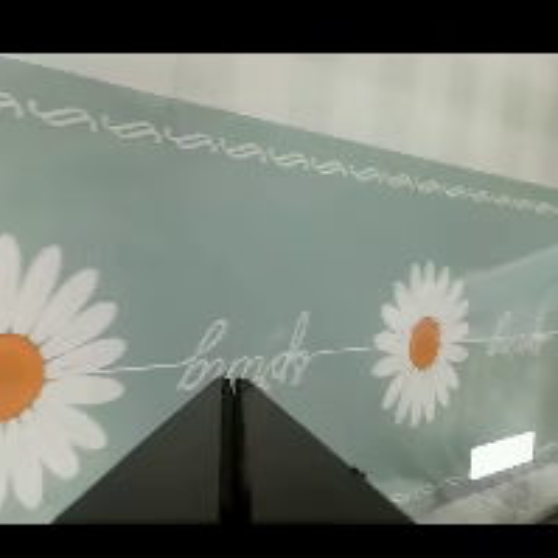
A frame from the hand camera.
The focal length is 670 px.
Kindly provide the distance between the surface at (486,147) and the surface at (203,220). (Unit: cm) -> 27.6 centimeters
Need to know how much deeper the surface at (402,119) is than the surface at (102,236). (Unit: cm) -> 14.6 centimeters
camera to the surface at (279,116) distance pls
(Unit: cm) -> 37.8 centimeters
